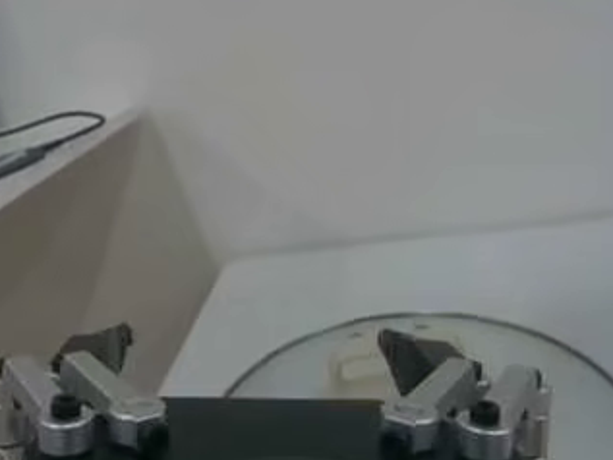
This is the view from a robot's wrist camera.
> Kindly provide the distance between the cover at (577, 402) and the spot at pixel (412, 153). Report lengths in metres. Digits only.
0.327
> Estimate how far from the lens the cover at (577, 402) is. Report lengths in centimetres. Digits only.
45.1
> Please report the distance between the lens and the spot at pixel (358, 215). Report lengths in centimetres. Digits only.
73.6
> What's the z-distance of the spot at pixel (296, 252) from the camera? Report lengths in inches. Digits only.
29.4
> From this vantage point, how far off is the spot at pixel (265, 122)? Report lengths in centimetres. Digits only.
71.3
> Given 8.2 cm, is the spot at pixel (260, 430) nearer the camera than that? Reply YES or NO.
NO
